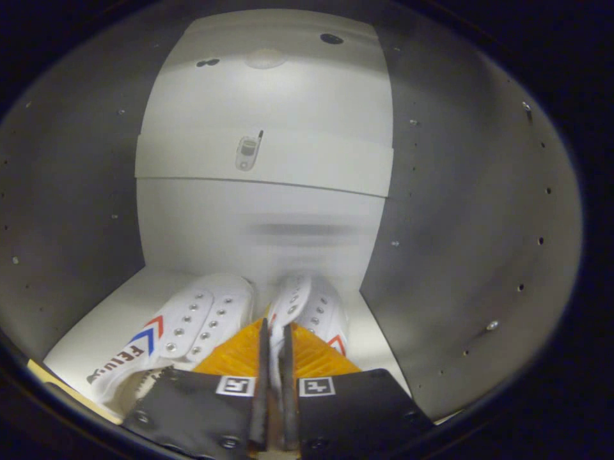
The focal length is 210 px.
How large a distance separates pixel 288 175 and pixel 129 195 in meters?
0.234

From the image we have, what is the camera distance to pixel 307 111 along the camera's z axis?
0.238m

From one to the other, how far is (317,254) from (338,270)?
4.6 cm

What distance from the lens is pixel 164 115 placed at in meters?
0.212

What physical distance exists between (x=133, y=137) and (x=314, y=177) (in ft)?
0.903

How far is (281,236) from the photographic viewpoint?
0.942ft

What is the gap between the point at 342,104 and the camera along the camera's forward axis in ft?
0.780

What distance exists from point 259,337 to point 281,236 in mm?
187

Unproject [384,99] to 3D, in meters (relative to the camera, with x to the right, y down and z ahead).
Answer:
(0.121, -0.219, 0.235)

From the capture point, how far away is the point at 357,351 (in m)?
0.173

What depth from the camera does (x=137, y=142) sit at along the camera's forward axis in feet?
0.681

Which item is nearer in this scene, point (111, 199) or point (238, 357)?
point (238, 357)

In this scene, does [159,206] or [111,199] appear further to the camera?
[159,206]

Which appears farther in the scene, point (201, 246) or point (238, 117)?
point (201, 246)

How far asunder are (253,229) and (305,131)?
0.169 metres

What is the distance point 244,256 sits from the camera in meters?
0.291

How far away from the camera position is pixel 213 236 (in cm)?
27.8

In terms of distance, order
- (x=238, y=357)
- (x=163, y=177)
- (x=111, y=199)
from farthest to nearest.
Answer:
(x=163, y=177), (x=111, y=199), (x=238, y=357)

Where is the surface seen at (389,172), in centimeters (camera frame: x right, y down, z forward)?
(11.7, -9.1, 26.8)

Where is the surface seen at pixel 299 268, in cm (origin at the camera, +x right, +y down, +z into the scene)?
(-1.0, 6.4, 30.4)

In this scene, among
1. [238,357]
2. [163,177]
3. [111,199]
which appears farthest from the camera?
[163,177]

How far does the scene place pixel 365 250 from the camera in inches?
11.91

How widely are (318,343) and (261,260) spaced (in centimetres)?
20.3
